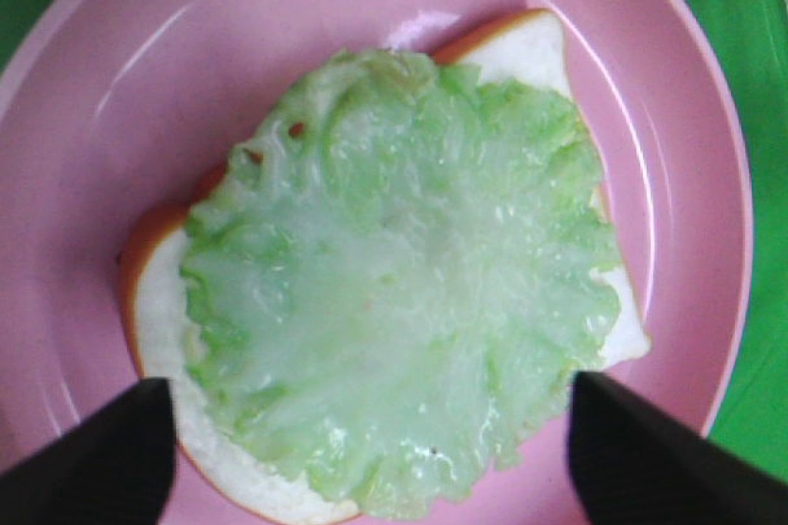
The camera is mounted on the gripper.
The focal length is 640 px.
**Question:** What horizontal-and-vertical displacement aligns the gripper with the plate seen at (141, 75)?
**Answer:** 4.8 cm to the left and 5.9 cm up

**Question:** How far must the jaws travel forward to reach the level of the plate seen at (141, 75)?
**Answer:** About 4.2 cm

